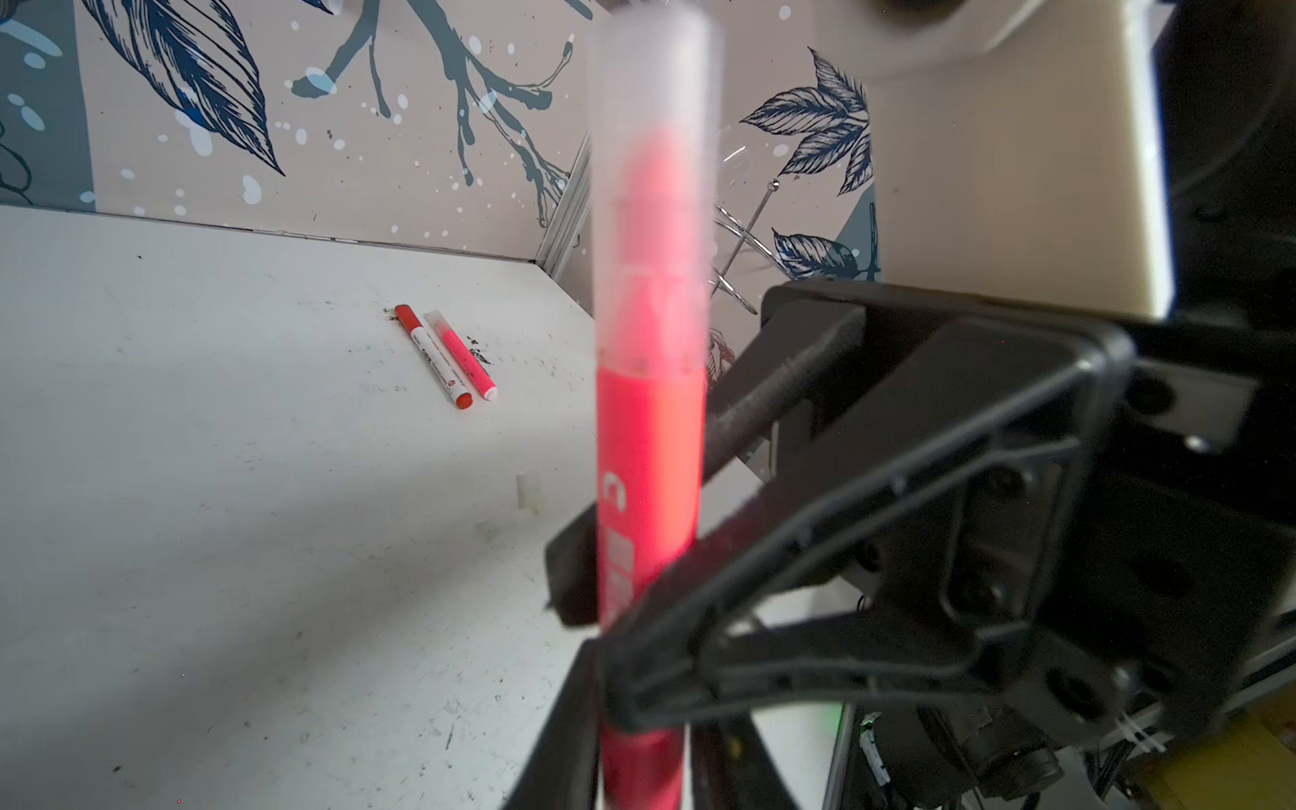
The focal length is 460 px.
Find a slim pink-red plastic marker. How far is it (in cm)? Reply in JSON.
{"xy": [655, 74], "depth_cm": 5.0}
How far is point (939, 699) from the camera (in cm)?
8.4
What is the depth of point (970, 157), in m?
0.085
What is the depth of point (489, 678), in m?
0.279
